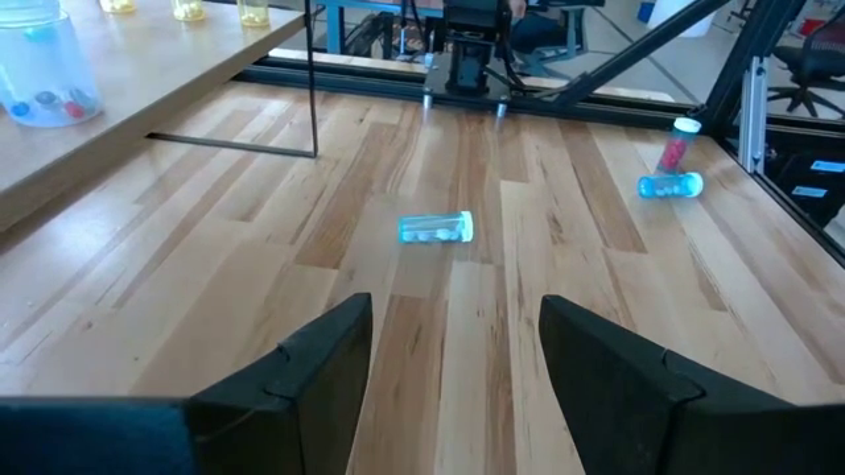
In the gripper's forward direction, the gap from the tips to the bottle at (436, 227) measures 0.257 m.
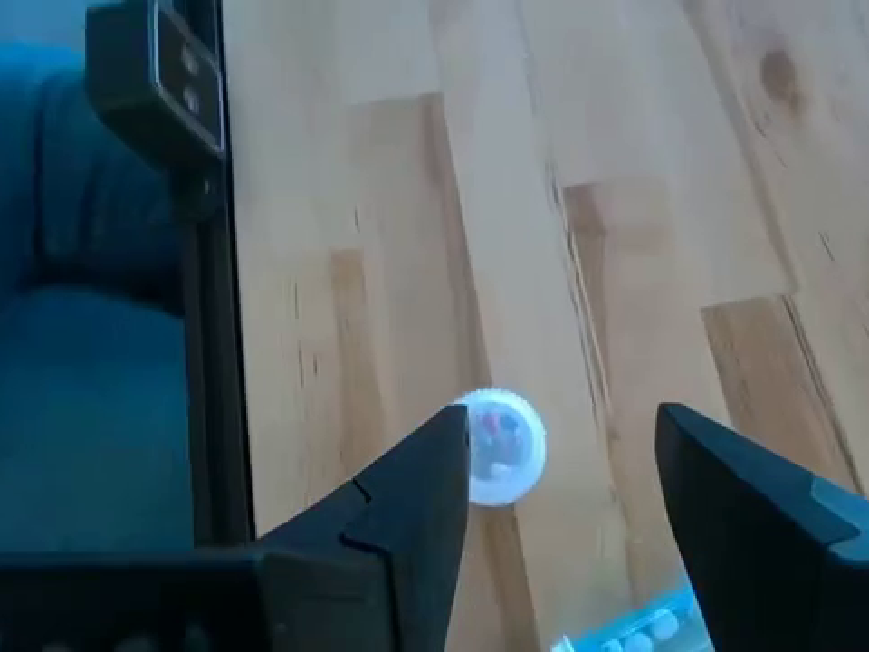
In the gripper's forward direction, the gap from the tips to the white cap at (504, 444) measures 0.094 m.
